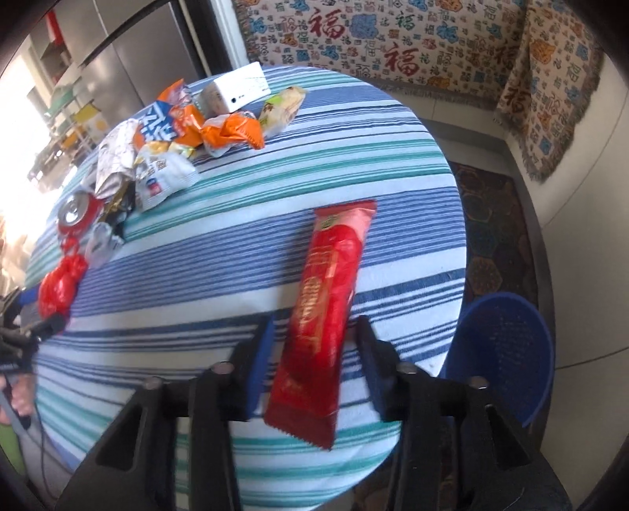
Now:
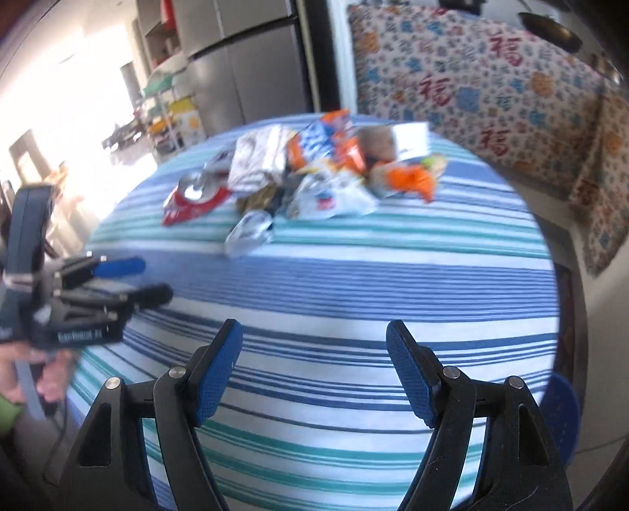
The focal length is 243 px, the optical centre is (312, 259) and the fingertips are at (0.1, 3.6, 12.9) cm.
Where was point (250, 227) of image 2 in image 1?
[98, 238]
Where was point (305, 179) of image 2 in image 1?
[137, 171]
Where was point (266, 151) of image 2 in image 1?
[114, 153]
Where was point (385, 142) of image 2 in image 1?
[215, 98]
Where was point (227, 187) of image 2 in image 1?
[97, 198]
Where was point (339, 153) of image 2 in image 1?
[177, 127]
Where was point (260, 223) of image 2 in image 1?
[104, 232]
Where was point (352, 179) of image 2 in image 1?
[172, 155]
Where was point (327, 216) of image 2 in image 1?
[161, 199]
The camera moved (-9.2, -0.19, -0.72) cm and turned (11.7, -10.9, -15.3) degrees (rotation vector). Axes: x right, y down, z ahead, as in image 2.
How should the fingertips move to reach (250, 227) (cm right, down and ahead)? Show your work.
Match in image 1: (98, 238)
Lens distortion: too large to triangulate
Depth by eye: about 18.8 cm
Right of the camera = (x - centre x) * depth / focal length = (250 - 312) * 18.8 / 243 = -4.8 cm
Down from the camera = (y - centre y) * depth / focal length = (227 - 259) * 18.8 / 243 = -2.5 cm
Offset = (right, down, depth) - fingertips = (-4.8, -2.5, 18.8) - (0.1, 3.6, 12.9) = (-4.9, -6.1, 5.9) cm
Between the fingers? no
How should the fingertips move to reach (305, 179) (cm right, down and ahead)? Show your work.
Match in image 1: (137, 171)
Lens distortion: too large to triangulate
Depth by eye: about 20.9 cm
Right of the camera: about -0.6 cm
Down from the camera: about -7.1 cm
Offset = (right, down, depth) - fingertips = (-0.6, -7.1, 20.9) - (0.1, 3.6, 12.9) = (-0.7, -10.7, 8.0) cm
Between the fingers? no
